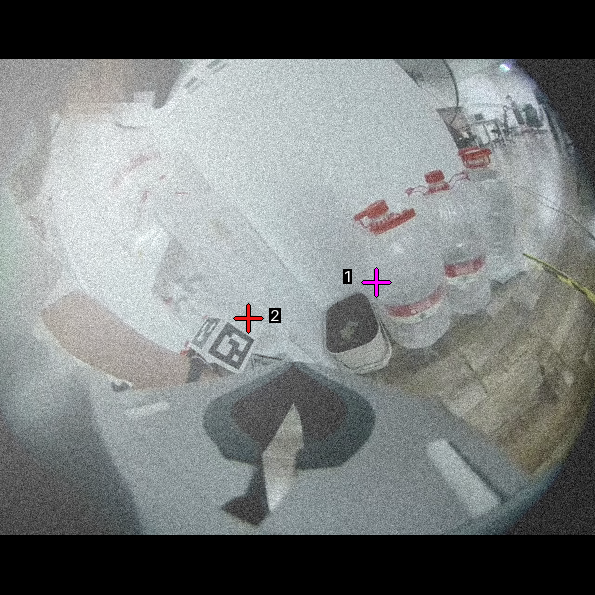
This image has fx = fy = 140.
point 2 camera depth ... 34.7cm
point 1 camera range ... 33.4cm
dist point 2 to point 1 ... 34.0cm
